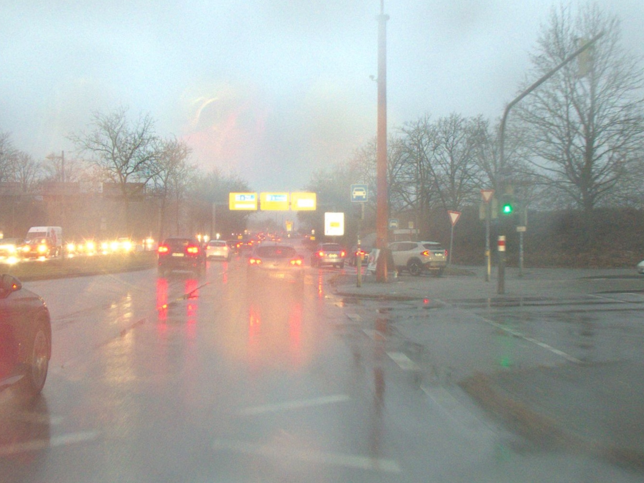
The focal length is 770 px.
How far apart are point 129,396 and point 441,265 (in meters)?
30.2

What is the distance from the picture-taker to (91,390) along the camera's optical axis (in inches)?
304

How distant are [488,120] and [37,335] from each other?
2621cm

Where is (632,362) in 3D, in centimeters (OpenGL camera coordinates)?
(258, -96, -656)

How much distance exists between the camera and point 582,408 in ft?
23.7

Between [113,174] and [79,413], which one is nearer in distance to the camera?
[79,413]

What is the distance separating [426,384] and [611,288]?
98.9 inches

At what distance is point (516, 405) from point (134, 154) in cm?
5190

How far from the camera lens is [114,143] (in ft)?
191

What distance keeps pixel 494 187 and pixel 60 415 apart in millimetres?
26346

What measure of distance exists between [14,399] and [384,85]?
25.7 metres

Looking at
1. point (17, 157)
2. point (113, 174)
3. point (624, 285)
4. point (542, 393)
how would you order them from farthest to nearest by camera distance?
point (113, 174), point (17, 157), point (542, 393), point (624, 285)

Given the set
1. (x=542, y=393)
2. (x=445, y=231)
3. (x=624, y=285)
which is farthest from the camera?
(x=445, y=231)

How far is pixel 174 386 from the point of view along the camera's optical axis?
323 inches

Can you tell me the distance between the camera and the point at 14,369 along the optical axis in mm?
6641

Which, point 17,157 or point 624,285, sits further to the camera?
point 17,157

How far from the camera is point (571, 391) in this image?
317 inches

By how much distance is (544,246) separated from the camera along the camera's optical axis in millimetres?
45989

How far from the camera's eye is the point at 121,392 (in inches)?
302

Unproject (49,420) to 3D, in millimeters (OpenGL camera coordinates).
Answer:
(-2343, -1467, -6535)

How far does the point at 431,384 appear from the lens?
8.53 m

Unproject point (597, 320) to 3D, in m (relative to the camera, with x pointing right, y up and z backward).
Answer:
(2.36, -0.64, -6.74)

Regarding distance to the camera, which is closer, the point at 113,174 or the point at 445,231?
the point at 445,231
